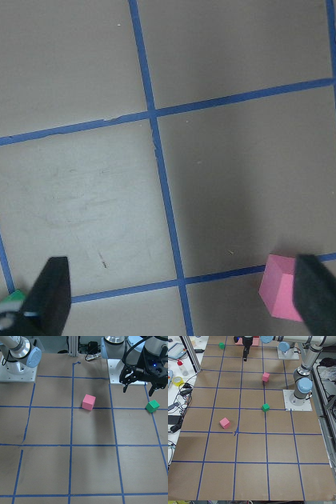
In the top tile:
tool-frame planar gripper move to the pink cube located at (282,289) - Right: 138 mm; down: 163 mm.
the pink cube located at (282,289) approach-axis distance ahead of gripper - 271 mm.
